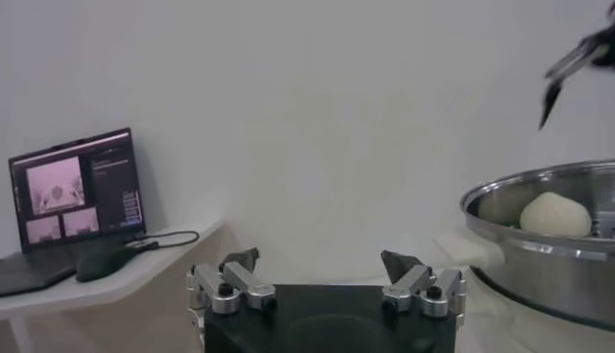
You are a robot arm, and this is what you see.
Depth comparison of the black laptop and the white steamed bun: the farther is the black laptop.
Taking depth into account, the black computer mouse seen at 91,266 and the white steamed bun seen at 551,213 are 64.2 centimetres apart.
